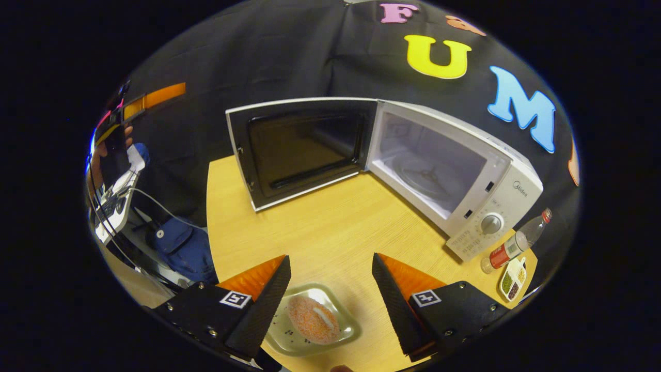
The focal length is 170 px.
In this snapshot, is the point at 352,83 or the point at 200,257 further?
the point at 352,83

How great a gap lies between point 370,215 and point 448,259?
0.745 ft

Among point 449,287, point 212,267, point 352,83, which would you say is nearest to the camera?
point 449,287

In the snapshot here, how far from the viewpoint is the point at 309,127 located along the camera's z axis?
1.021 feet

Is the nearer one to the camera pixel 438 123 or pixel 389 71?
pixel 438 123

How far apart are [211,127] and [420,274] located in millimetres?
1220

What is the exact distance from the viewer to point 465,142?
21.4 centimetres

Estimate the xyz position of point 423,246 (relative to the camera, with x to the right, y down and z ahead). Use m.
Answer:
(0.204, 0.141, 0.306)

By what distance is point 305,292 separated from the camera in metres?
0.225

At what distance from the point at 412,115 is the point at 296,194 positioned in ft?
1.122

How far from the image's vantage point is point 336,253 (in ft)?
0.964

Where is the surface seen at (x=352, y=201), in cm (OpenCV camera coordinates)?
(5.5, 3.3, 41.5)

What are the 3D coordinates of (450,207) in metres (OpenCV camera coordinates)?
(0.291, 0.051, 0.328)

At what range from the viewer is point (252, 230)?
32.0cm

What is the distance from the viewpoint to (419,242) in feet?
1.034

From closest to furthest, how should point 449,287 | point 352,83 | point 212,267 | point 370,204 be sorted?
point 449,287 → point 370,204 → point 212,267 → point 352,83

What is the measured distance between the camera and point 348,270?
26.5 centimetres

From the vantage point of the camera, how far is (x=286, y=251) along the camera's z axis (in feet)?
0.951

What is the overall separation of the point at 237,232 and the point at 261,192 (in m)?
0.113

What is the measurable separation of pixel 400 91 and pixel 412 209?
67.3 centimetres

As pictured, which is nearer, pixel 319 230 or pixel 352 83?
pixel 319 230

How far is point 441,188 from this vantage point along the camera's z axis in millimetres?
385

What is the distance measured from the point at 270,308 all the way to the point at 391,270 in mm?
96
